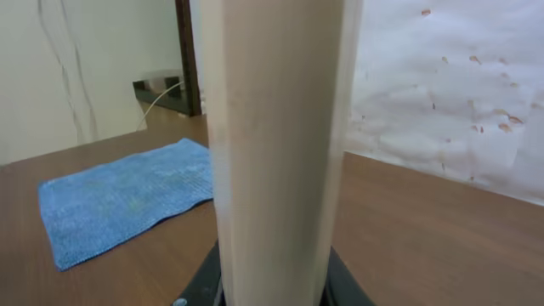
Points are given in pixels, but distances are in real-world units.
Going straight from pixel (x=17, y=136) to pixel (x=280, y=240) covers 165.9 cm.
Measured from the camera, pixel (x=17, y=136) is 125.4 cm away.
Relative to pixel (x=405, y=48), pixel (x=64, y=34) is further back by 84.4 cm.
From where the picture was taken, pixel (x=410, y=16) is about 42.4 cm away.
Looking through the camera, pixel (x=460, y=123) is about 41.2 cm away.
